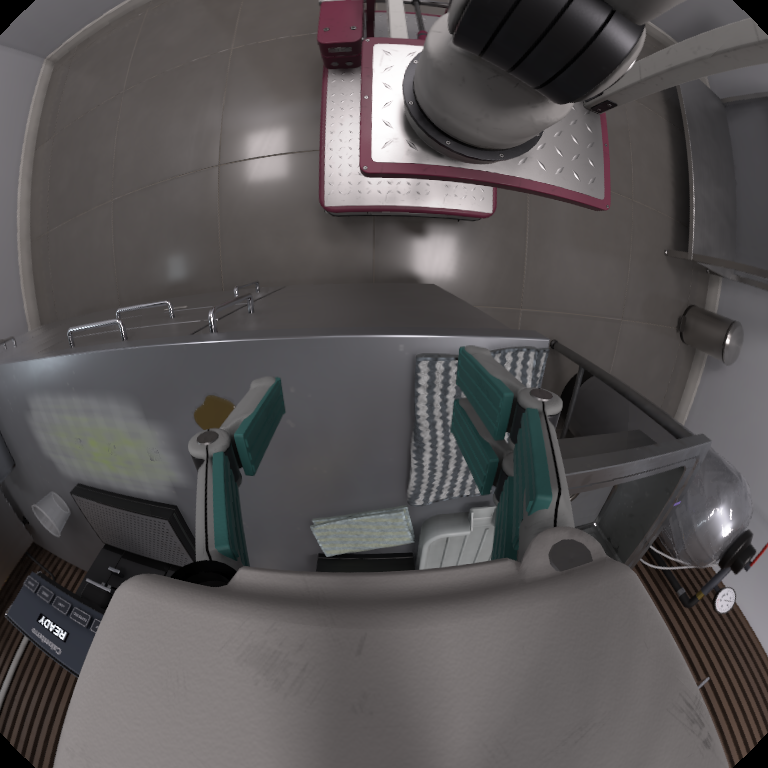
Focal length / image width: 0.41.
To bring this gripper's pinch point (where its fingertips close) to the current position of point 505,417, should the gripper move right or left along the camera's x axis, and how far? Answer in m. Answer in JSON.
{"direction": "right", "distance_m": 0.045}

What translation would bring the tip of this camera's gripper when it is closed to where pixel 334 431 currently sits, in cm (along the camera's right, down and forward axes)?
(-5.5, 4.9, 25.1)

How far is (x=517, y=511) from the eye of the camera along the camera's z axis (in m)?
0.064

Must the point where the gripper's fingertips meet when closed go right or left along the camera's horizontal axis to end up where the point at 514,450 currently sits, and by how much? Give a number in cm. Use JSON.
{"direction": "right", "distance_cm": 4.6}

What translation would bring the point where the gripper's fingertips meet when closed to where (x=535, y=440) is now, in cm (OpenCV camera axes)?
(4.3, 0.4, -6.1)

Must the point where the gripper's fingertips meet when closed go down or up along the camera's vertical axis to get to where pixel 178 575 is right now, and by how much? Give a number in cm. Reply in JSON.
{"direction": "down", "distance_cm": 2.6}

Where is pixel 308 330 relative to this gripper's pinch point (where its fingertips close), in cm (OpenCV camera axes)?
(-8.2, -7.2, 22.3)

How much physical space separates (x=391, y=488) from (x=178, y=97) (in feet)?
5.389

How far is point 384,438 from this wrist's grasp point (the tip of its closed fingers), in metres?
0.265

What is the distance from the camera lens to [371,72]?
24.0 centimetres

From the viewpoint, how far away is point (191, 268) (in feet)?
3.426

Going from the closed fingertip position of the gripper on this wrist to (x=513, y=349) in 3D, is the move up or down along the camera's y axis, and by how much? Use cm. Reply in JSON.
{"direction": "up", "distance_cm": 4.9}

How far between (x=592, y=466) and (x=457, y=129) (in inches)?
21.13

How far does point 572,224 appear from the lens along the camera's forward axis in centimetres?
102.6

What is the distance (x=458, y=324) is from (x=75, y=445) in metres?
0.738

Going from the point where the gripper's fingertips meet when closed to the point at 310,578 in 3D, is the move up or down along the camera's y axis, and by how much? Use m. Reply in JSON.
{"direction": "down", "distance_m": 0.019}

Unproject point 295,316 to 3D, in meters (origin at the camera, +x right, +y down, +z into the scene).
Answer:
(-0.149, -0.113, 0.503)

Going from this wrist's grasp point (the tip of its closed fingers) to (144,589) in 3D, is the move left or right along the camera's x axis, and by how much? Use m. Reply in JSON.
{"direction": "left", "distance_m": 0.027}

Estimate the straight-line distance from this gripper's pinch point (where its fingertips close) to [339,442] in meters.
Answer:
0.271

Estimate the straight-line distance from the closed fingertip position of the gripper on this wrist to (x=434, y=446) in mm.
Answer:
269
